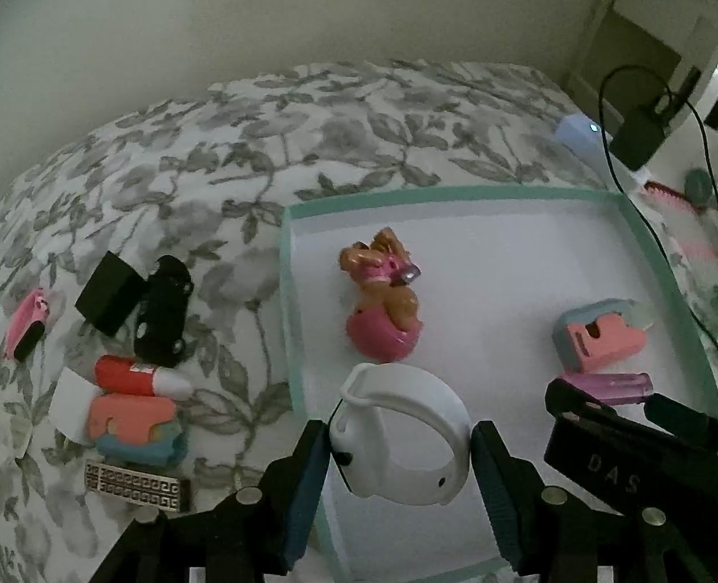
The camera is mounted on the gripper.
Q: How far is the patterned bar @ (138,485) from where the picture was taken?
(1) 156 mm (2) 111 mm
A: (1) 156 mm
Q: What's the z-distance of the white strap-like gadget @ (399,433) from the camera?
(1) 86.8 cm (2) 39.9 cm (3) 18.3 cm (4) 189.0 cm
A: (3) 18.3 cm
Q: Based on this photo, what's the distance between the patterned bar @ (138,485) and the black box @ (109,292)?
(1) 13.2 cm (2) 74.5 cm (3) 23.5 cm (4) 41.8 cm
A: (1) 13.2 cm
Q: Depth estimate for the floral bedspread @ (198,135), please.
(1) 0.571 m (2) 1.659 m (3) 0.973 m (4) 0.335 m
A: (4) 0.335 m
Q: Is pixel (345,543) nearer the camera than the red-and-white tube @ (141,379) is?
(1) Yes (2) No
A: (1) Yes
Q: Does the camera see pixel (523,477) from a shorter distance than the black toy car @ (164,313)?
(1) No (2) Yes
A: (2) Yes
